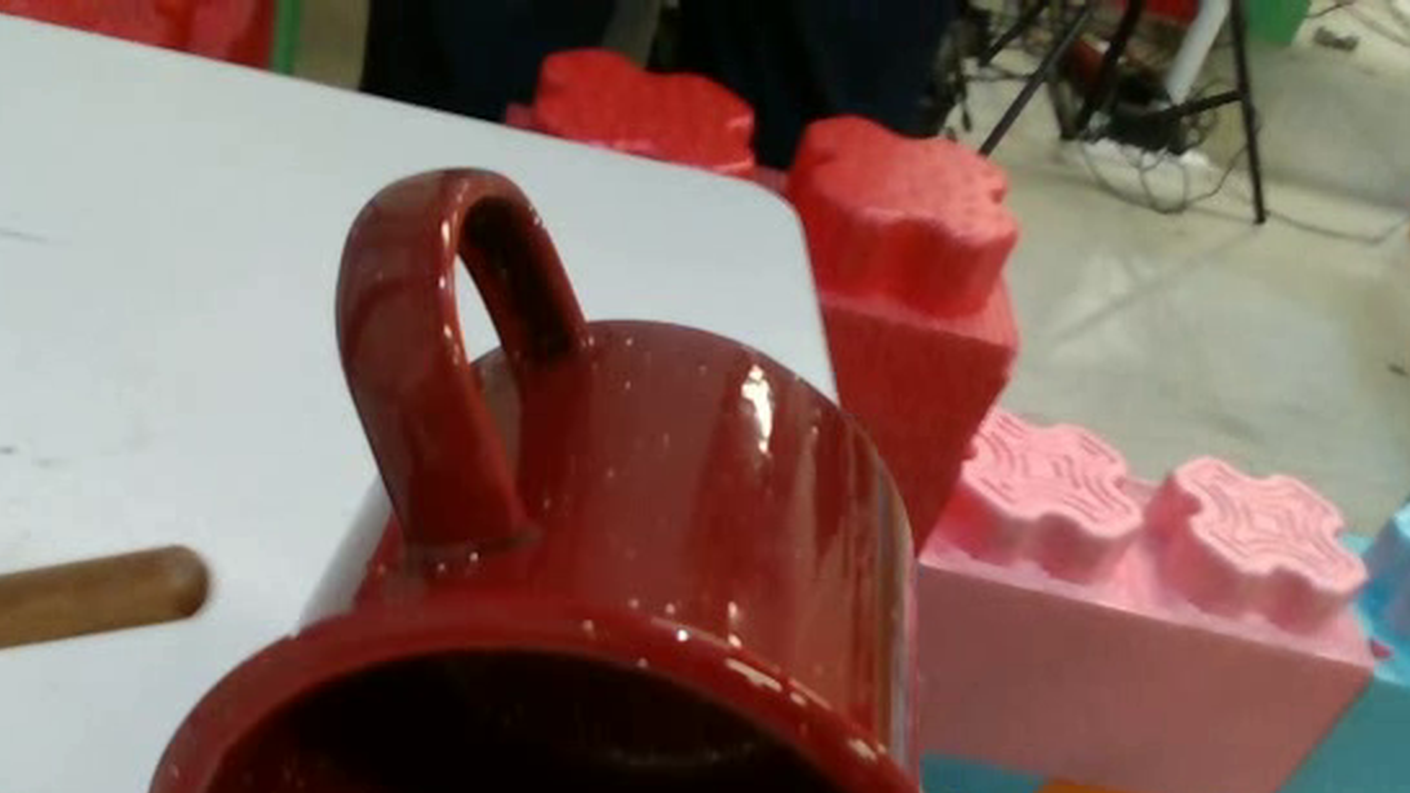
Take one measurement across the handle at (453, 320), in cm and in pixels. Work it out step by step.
True size ~ 3.5 cm
Edge pixels: (404, 182), (527, 522)
Size in pixels = sqrt((527 - 404)**2 + (522 - 182)**2) = 362 px
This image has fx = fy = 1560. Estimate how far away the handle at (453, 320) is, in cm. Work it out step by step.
Distance from the camera = focal length * true size / size in pixels = 1560 * 3.5 / 362 = 15.1 cm
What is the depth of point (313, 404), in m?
0.516
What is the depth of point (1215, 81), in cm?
269.5
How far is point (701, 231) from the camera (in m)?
0.672
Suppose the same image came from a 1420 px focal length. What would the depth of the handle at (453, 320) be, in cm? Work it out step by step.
Distance from the camera = focal length * true size / size in pixels = 1420 * 3.5 / 362 = 13.7 cm
